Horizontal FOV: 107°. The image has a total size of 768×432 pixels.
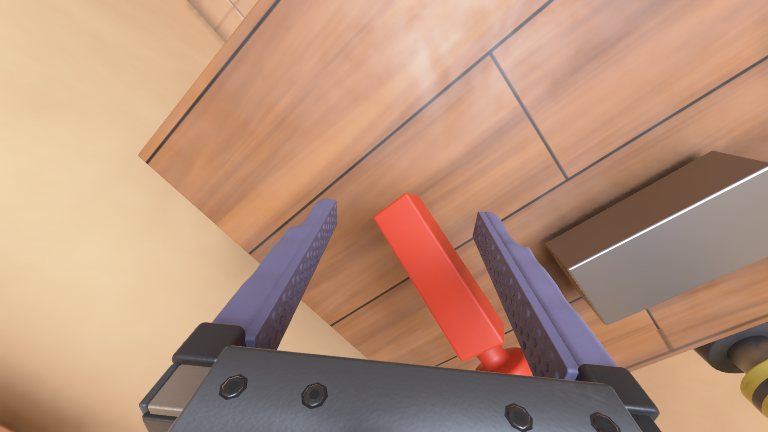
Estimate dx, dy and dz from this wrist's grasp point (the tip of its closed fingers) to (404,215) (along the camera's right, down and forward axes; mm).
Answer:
(0, -2, 6)

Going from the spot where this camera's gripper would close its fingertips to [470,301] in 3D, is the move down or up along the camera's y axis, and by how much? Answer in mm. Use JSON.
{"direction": "down", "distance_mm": 46}

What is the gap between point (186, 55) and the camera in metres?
0.691

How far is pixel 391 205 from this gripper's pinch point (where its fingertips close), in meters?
0.014

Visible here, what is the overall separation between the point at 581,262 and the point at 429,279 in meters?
0.126

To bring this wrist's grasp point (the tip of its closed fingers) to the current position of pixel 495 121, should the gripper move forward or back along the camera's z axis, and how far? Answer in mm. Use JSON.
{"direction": "forward", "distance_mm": 52}

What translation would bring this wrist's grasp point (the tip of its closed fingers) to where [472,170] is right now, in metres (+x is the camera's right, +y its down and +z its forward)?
(0.061, -0.039, 0.069)

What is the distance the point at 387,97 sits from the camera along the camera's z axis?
0.219m

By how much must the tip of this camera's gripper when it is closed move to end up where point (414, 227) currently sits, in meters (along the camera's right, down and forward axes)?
(0.006, 0.006, 0.003)

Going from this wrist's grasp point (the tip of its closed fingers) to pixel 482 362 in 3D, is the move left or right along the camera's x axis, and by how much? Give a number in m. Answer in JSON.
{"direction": "right", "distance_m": 0.044}

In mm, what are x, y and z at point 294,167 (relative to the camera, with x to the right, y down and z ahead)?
(-78, -42, 248)

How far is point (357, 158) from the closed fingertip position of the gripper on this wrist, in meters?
0.095

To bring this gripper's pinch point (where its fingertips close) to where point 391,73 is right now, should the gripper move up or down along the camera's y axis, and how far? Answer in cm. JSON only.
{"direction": "up", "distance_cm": 10.7}

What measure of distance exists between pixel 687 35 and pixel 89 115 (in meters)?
0.657

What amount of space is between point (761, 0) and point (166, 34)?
94.9 cm

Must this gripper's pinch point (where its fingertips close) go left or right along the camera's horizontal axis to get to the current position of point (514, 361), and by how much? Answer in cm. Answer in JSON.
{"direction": "right", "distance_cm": 5.9}

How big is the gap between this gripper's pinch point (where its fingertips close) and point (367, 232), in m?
0.106

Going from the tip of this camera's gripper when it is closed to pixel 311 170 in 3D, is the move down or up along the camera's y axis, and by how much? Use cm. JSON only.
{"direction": "up", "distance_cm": 4.1}

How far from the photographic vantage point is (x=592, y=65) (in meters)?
0.200

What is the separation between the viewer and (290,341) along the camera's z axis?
454mm
